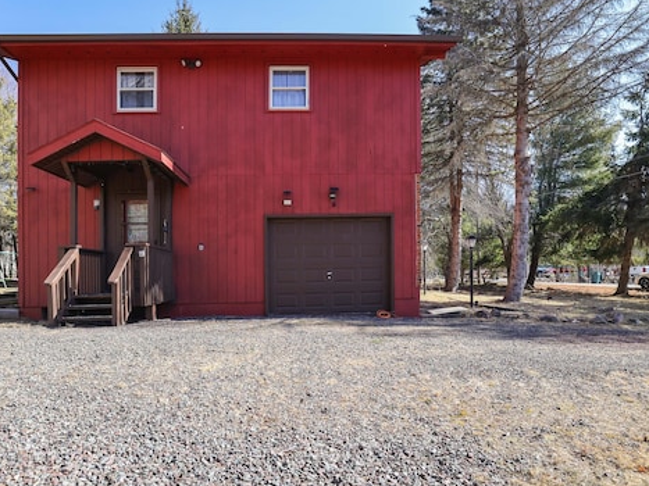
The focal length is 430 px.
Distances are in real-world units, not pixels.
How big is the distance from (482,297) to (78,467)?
12681mm

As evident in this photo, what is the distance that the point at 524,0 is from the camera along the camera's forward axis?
396 inches

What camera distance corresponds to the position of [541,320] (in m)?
8.24

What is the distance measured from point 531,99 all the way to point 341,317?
8.18 m

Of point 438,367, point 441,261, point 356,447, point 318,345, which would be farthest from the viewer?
point 441,261

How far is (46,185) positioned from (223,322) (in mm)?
4596

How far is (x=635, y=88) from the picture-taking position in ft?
33.5

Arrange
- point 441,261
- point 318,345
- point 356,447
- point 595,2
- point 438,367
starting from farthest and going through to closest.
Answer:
1. point 441,261
2. point 595,2
3. point 318,345
4. point 438,367
5. point 356,447

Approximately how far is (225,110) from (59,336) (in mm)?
5116

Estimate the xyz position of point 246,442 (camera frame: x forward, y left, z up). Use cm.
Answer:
(260, 47, -120)

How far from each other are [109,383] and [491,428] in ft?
9.95

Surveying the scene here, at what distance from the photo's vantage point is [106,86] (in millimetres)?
8565

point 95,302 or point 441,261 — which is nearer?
point 95,302

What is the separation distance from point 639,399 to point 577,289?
18114 mm

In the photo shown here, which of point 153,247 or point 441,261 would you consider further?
point 441,261

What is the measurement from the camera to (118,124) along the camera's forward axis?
8538 millimetres

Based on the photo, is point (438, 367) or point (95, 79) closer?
point (438, 367)

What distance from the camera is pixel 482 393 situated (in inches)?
138

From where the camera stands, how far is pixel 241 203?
8586 mm

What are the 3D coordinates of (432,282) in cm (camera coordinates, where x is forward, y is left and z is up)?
(2341, -592, -216)

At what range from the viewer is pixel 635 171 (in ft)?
51.8

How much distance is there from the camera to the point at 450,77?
1225 cm

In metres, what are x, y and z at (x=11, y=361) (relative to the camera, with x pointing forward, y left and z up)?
(4.34, 3.13, -1.19)
